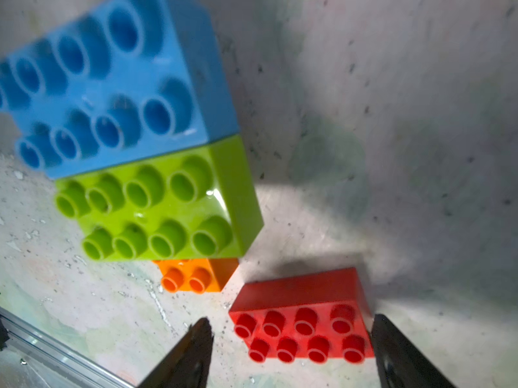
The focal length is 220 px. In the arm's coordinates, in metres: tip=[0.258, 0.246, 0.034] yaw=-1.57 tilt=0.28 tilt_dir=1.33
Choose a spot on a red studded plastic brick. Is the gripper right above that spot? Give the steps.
Red studded plastic brick: pixel (302, 322)
Spot straight below the gripper: (288, 324)
Error right in the image ≈ 0.006 m
Error up in the image ≈ 0.003 m
Image right, in the arm's axes = (cos(yaw), sin(yaw)) = (cos(-1.57), sin(-1.57)) = (0.001, -1.000)
Image up, in the arm's axes = (-sin(yaw), cos(yaw)) = (1.000, 0.001)
Move = error right × image right + error up × image up = 0.006 × (0.001, -1.000) + 0.003 × (1.000, 0.001) = (0.003, -0.006) m
New position = tip + move = (0.258, 0.246) + (0.003, -0.006) = (0.261, 0.240) m
Length of the move = √(0.003² + (-0.006)²) = 0.007 m
Lined up (within 0.02 m)? 0.007 < 0.02, so yes
